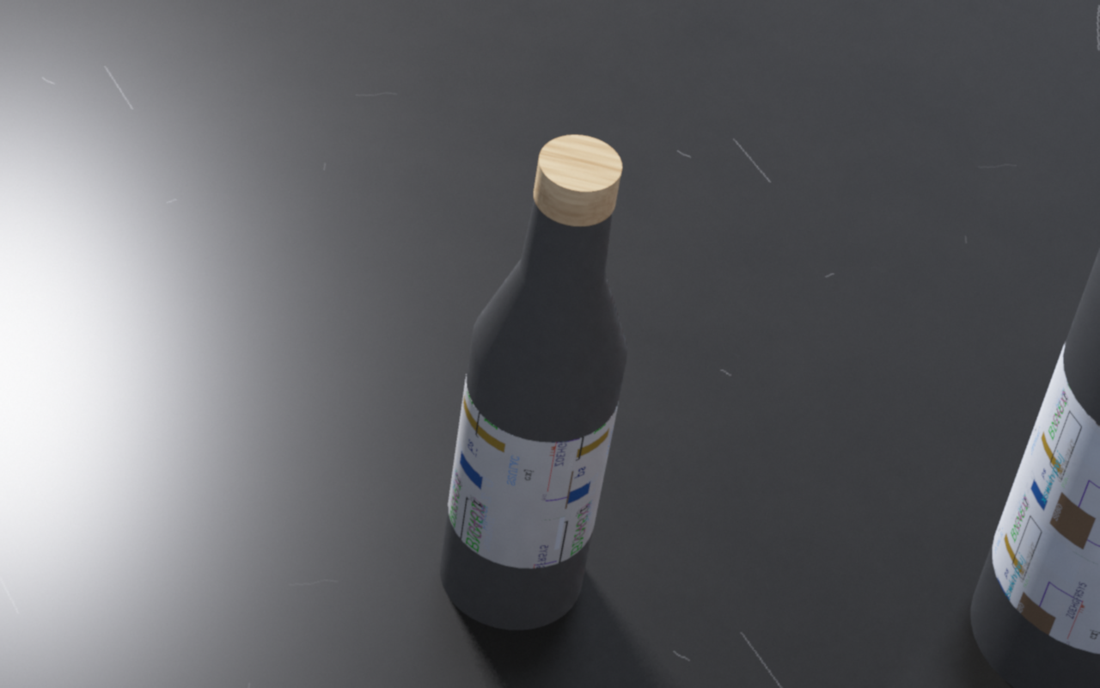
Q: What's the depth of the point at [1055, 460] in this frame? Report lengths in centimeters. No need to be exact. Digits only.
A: 104
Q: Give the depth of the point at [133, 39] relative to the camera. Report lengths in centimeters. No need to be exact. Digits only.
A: 134
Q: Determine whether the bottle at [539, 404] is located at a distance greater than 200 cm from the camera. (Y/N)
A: N
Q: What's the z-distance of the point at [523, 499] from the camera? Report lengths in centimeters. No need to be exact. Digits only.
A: 105
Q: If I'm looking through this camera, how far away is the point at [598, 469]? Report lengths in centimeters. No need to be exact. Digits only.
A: 106
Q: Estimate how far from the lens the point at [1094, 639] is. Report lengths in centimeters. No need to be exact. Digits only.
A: 108
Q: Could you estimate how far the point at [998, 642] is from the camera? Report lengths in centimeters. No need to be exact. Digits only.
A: 111
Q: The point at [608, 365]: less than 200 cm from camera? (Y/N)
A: Y
